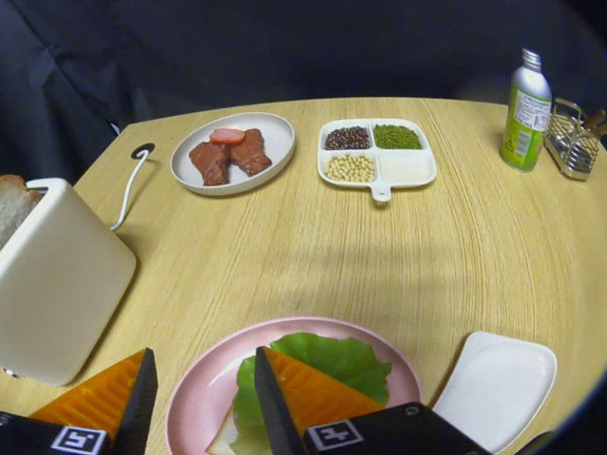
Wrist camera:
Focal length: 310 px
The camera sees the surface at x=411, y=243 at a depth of 32.7 centimetres.
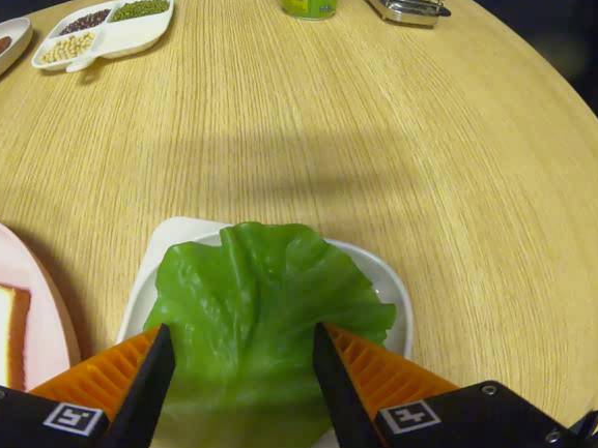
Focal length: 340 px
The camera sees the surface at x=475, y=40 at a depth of 31.6 centimetres.
